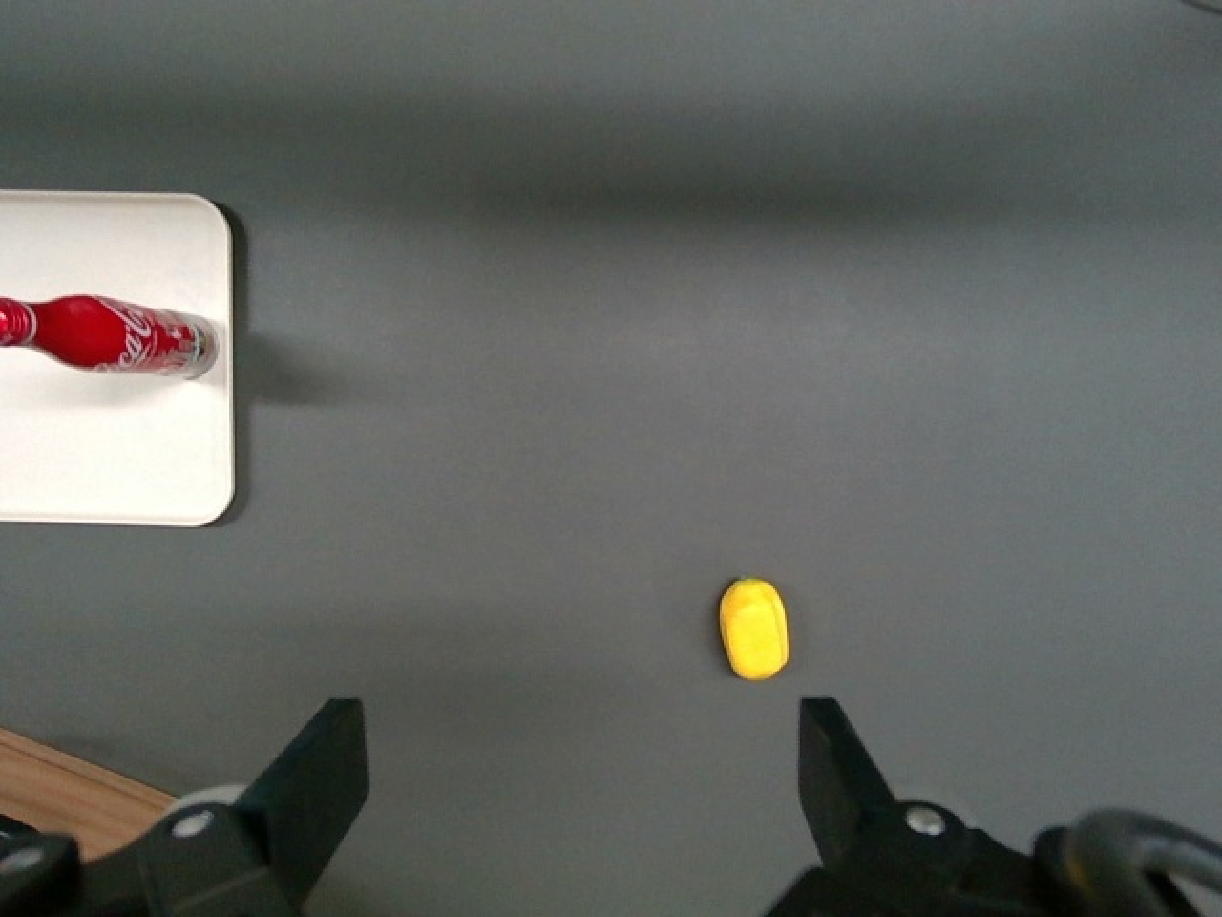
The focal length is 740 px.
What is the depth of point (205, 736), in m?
0.617
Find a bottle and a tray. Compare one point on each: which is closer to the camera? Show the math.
Bottle: at (105, 337), depth: about 47.5 cm
Tray: at (115, 449), depth: about 60.0 cm
Compare the depths: 47.5 < 60.0
Answer: bottle
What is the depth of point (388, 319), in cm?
59.1
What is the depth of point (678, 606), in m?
0.605
